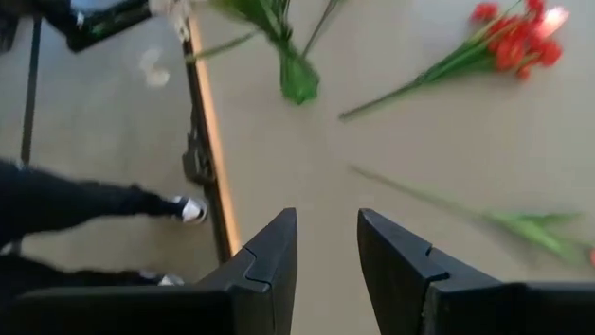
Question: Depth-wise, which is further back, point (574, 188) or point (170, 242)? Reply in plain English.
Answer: My answer is point (170, 242).

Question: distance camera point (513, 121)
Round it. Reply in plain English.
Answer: 41 centimeters or so.

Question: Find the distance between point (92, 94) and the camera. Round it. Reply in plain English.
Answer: It's roughly 193 centimeters from the lens.

